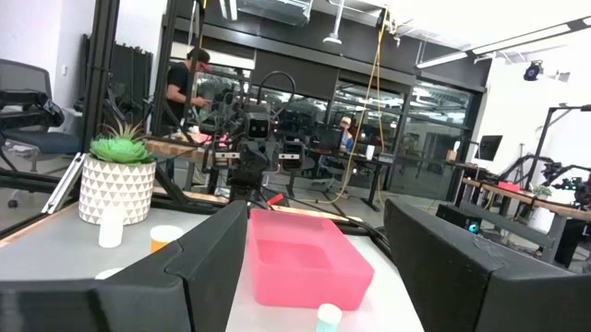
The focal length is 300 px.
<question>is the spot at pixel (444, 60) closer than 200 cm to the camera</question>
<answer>No</answer>
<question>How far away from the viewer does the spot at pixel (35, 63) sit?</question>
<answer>295 cm</answer>
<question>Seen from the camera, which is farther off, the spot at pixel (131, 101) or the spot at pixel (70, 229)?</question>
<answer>The spot at pixel (131, 101)</answer>
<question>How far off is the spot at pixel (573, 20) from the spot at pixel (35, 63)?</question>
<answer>507 cm</answer>
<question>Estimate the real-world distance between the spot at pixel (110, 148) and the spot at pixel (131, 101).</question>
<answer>153 cm</answer>
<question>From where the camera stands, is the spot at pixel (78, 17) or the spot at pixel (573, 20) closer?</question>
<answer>The spot at pixel (573, 20)</answer>
